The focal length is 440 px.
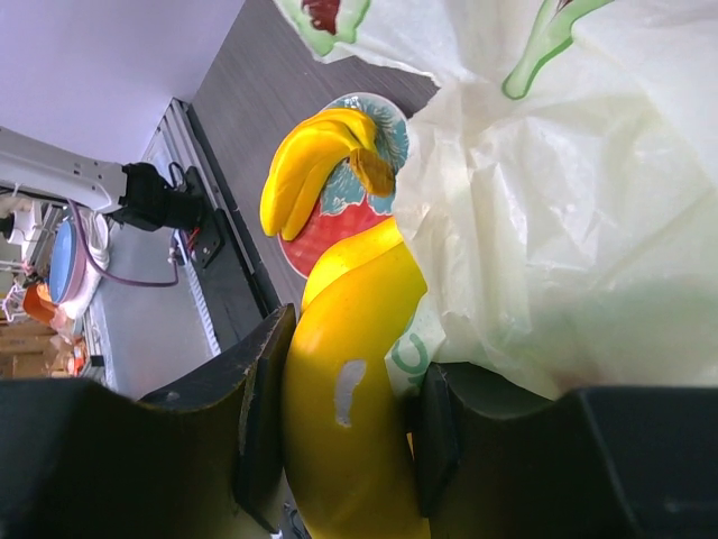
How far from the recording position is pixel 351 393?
0.334ft

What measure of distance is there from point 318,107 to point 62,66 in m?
0.524

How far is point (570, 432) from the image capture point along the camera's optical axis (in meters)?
0.041

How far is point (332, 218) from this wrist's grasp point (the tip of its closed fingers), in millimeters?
373

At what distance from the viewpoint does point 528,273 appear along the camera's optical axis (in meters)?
0.086

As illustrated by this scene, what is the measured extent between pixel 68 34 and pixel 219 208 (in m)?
0.398

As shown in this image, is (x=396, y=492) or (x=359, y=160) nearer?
(x=396, y=492)

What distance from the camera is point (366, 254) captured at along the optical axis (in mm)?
126

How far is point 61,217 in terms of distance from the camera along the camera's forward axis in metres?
1.423

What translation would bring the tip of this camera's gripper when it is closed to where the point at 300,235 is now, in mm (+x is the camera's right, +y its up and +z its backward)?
(-71, 59, -389)

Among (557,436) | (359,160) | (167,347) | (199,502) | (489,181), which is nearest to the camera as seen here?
(557,436)

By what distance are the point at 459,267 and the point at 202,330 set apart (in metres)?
0.663

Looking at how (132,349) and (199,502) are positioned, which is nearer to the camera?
(199,502)

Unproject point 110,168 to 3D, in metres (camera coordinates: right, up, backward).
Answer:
(-0.342, 0.137, -0.596)

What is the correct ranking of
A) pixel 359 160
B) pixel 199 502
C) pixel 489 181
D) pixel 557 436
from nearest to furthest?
pixel 557 436 < pixel 199 502 < pixel 489 181 < pixel 359 160

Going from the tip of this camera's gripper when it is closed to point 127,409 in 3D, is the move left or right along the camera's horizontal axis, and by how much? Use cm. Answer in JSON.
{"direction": "left", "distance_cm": 2.0}

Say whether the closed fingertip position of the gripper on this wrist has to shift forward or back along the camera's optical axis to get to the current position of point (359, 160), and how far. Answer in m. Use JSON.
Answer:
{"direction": "forward", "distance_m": 0.268}

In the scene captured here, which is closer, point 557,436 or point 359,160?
point 557,436

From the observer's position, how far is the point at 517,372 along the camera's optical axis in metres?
0.090

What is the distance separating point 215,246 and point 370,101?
349 mm

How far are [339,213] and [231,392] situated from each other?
0.438m

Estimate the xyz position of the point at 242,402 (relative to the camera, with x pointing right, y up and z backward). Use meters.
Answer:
(-0.022, -0.025, -0.083)

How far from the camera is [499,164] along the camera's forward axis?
0.091 m

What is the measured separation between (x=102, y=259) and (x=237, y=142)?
0.528 meters

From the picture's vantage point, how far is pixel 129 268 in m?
0.920

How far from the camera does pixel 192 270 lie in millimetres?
737

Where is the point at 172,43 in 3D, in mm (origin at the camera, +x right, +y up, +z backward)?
(-353, 423, -815)
